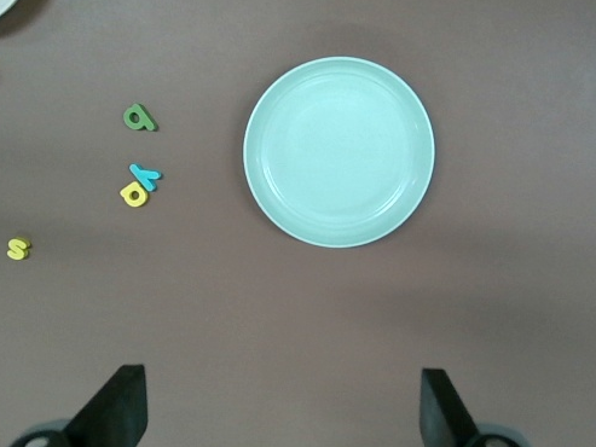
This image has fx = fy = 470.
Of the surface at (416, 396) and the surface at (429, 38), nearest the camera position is the surface at (429, 38).
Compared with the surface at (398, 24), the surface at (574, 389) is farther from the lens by 9 centimetres.
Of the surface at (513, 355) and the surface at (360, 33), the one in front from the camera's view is the surface at (360, 33).
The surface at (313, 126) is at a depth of 50 centimetres.
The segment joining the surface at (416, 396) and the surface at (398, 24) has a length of 43 centimetres.
